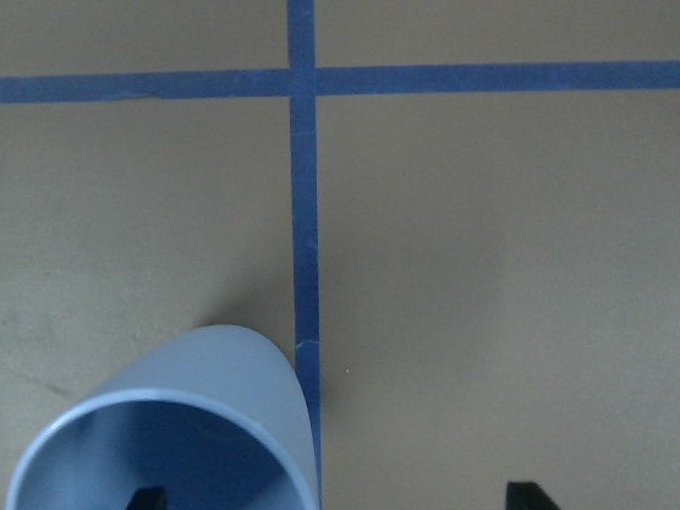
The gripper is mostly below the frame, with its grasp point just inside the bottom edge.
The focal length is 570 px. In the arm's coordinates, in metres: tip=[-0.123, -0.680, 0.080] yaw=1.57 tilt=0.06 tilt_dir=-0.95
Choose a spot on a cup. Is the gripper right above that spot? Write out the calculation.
Cup: at (206, 421)
Where the gripper would land: (330, 406)
Offset right in the image ≈ -0.052 m
Offset up in the image ≈ -0.003 m
Image right, in the arm's axes = (cos(yaw), sin(yaw)) = (cos(1.57), sin(1.57)) = (0.001, 1.000)
Image up, in the arm's axes = (-sin(yaw), cos(yaw)) = (-1.000, 0.001)
Move = offset right × image right + offset up × image up = -0.052 × (0.001, 1.000) + (-0.003) × (-1.000, 0.001) = (0.003, -0.052) m
Goal = tip + move = (-0.123, -0.680) + (0.003, -0.052) = (-0.120, -0.732) m
Length of the move = √(0.003² + (-0.052)²) = 0.052 m
Lined up (within 0.02 m)? 0.052 ≥ 0.02, so no
